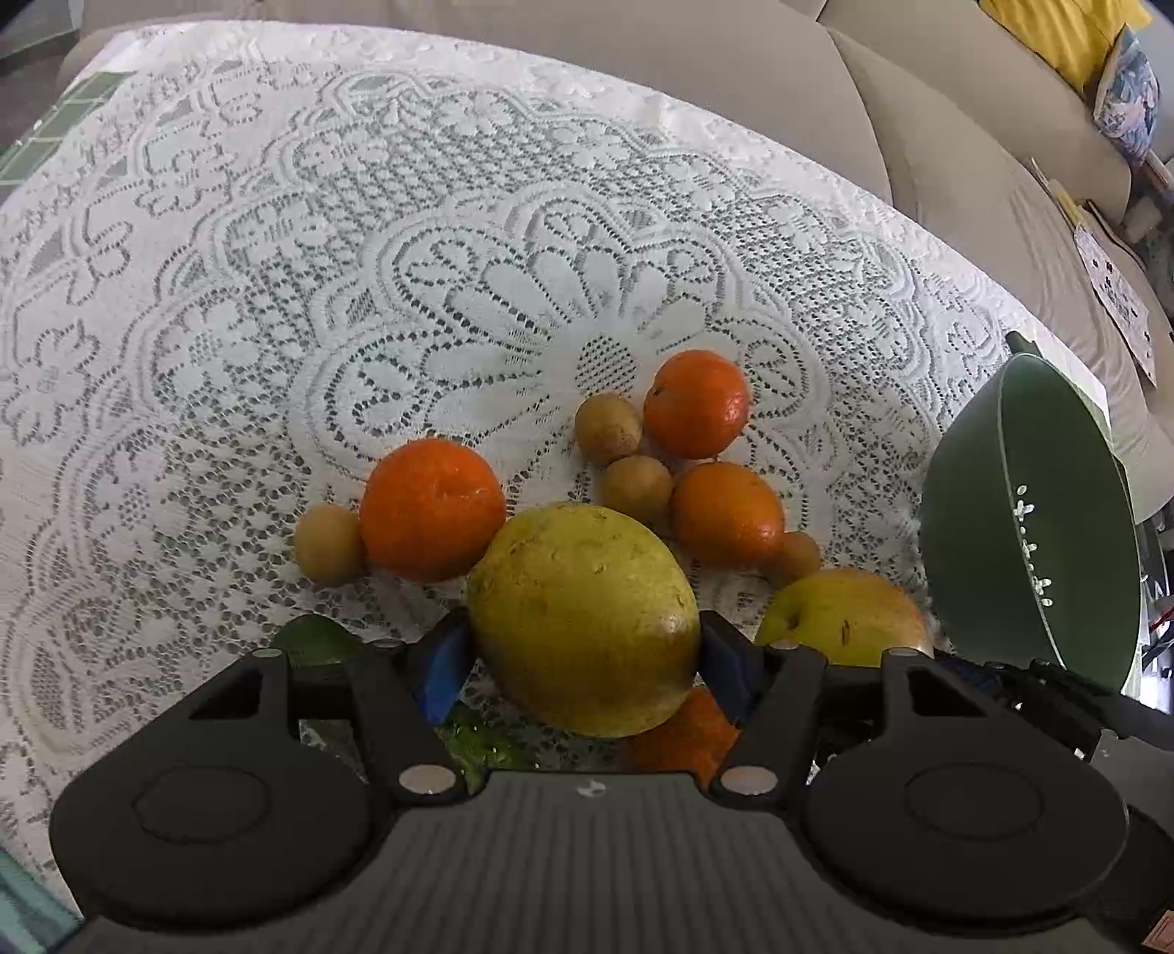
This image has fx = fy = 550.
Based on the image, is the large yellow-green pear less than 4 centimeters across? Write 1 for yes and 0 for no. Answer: 0
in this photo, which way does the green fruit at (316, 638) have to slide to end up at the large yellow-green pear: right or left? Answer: right
